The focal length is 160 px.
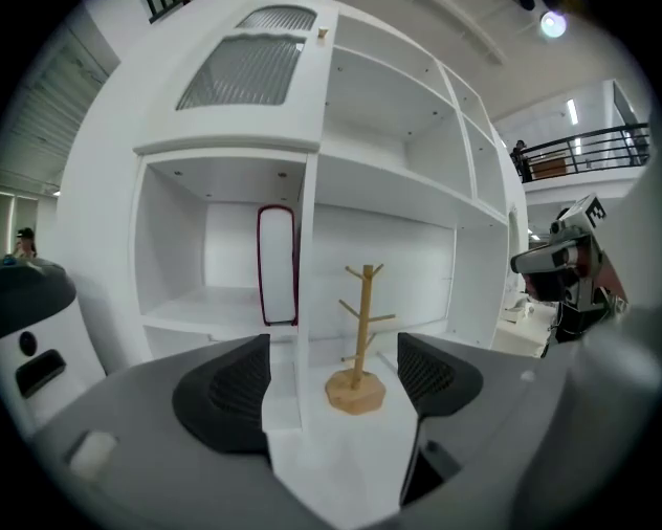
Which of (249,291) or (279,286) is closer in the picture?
(279,286)

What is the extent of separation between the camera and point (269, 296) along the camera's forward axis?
19.2 cm

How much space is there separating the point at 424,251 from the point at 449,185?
0.284 metres

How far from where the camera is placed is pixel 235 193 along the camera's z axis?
0.310 meters

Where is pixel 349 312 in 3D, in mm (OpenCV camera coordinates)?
(60, 158, 508)

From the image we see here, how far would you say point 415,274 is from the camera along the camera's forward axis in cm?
57.5

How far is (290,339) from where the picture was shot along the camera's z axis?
1.532ft

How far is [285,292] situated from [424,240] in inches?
23.25

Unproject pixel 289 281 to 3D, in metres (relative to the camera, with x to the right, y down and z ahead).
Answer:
(-0.053, 0.021, 0.197)

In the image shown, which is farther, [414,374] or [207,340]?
[207,340]

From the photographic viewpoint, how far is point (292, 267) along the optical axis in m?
0.196

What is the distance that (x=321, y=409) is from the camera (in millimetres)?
309

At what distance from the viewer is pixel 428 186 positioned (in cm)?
25.4

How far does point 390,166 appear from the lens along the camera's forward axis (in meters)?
0.223

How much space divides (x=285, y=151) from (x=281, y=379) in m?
0.533

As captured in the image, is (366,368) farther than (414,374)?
Yes

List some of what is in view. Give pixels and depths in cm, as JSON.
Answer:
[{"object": "book", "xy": [277, 265], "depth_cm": 19.0}]

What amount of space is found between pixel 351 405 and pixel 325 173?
0.509 m
